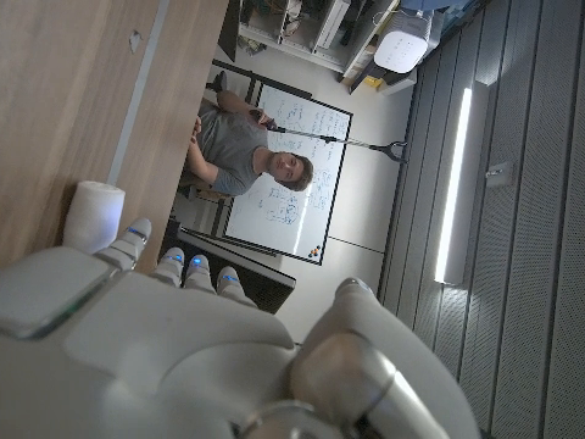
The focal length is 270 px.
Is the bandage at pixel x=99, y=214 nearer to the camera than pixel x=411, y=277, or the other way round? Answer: the bandage at pixel x=99, y=214
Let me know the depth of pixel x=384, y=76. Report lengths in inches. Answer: 104.6 inches
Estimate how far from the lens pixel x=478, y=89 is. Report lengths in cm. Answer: 195.7 centimetres
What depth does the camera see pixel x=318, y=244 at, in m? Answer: 2.142 metres
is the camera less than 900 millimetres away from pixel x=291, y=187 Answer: no
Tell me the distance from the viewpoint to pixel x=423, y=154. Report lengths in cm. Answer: 242.1 centimetres
